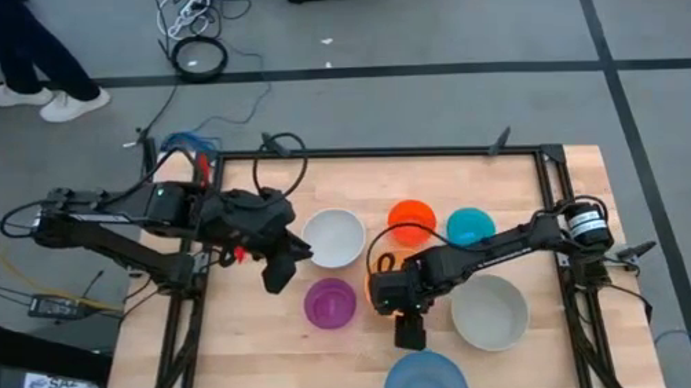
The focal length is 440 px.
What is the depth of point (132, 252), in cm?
82.6
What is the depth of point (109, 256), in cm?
80.2
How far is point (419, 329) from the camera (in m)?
0.854
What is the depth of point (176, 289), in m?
0.911
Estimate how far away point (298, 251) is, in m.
0.733
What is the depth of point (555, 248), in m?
0.696
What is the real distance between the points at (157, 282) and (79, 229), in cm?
20.6
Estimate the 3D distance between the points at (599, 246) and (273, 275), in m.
0.505
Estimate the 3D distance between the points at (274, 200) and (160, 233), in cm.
16.9
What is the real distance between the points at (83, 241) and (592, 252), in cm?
84.1
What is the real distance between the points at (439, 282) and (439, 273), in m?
0.017
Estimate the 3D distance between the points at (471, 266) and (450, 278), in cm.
4.0
